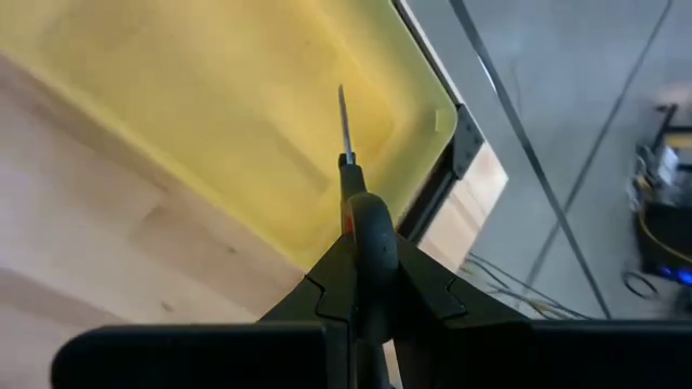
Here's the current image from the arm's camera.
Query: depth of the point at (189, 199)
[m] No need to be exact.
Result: 0.26
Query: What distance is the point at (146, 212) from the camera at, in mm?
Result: 241
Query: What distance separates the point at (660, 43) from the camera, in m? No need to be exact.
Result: 3.13
